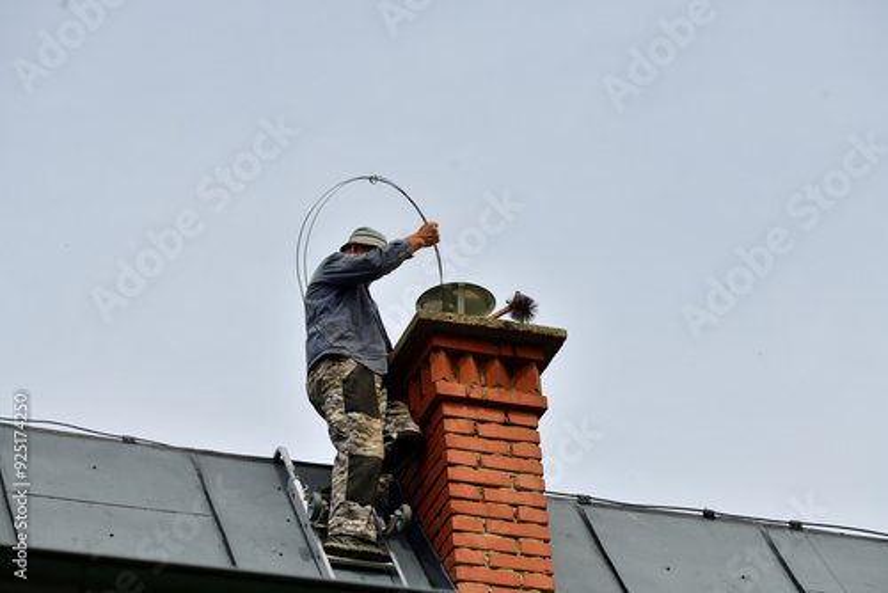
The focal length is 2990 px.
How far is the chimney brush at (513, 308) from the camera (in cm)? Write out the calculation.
Edge pixels: (490, 315), (535, 315)
Physical span across the line of sight: about 25.6 cm
Span in the image = 535 - 490 = 45 px
Distance = focal length * physical span / span in the image = 2990 * 25.6 / 45 = 1701.0 cm
